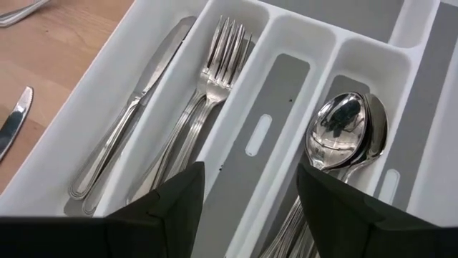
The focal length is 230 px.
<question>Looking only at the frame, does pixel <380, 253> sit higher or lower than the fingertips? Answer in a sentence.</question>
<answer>In the frame, pixel <380, 253> appears lower than the fingertips.</answer>
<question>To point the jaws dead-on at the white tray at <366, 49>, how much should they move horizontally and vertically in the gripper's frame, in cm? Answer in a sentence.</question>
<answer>That's 10.3 cm right and 5.2 cm up.</answer>
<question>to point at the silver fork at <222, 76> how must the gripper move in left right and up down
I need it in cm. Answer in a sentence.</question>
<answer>Jog 1.7 cm left and 2.7 cm up.</answer>
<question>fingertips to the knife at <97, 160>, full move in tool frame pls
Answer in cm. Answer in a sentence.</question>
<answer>The gripper should go 13.4 cm left, 4.6 cm down and 9.6 cm forward.</answer>
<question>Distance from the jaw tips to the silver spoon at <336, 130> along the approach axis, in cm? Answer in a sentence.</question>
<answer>That'd be 6.6 cm.</answer>
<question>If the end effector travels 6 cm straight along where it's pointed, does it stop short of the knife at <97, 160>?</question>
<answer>Yes</answer>
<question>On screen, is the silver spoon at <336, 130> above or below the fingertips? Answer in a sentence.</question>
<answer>The silver spoon at <336, 130> appears above the fingertips in the picture.</answer>
